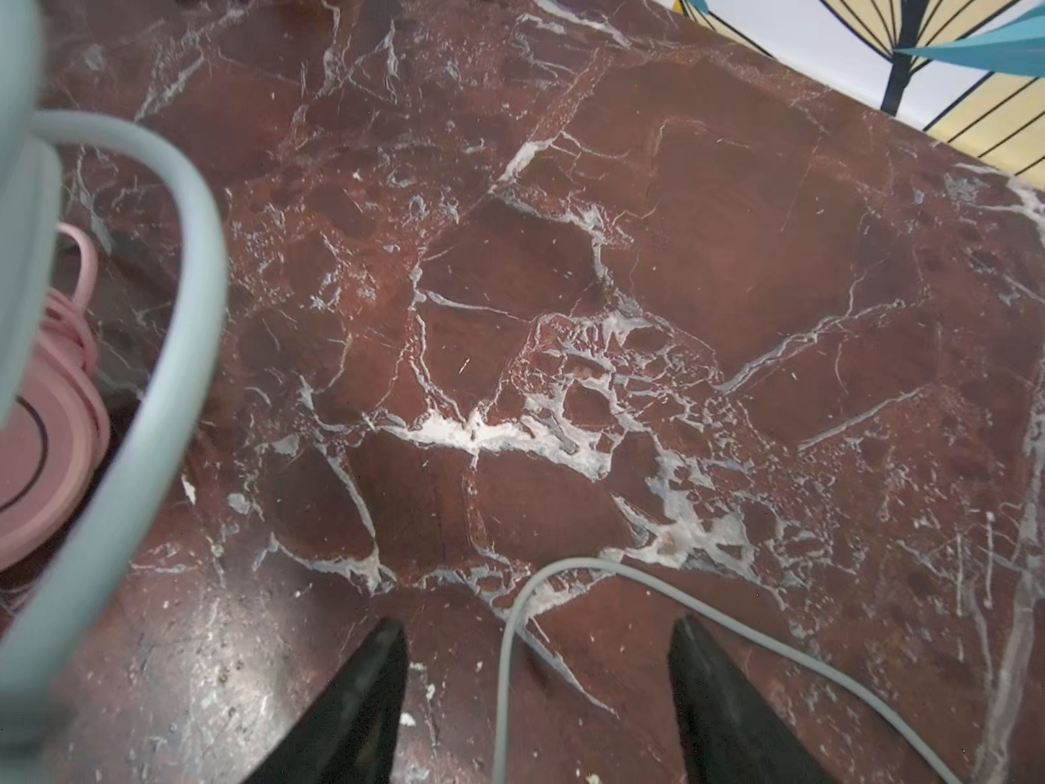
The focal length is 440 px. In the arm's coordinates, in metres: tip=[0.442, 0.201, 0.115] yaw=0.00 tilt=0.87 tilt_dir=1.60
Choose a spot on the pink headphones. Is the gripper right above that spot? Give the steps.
Pink headphones: pixel (17, 480)
Going straight down, the gripper lands at: (537, 609)
Error right in the picture ≈ -0.213 m
Error up in the picture ≈ 0.047 m
Picture right, in the arm's axes = (cos(yaw), sin(yaw)) = (cos(0.00), sin(0.00)) = (1.000, 0.000)
Picture up, in the arm's axes = (-sin(yaw), cos(yaw)) = (0.000, 1.000)
Move = error right * picture right + error up * picture up = -0.213 * (1.000, 0.000) + 0.047 * (0.000, 1.000) = (-0.213, 0.047) m
Target = tip + move = (0.442, 0.201) + (-0.213, 0.047) = (0.229, 0.248) m
Distance to move = sqrt((-0.213)^2 + 0.047^2) = 0.218 m
Lined up (within 0.02 m)? 0.218 >= 0.02, so no
